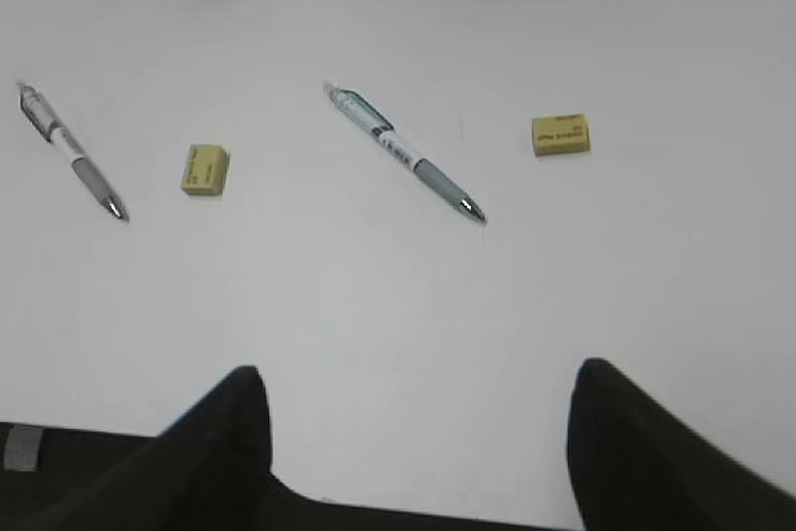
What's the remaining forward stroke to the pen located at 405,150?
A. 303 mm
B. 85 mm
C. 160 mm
A
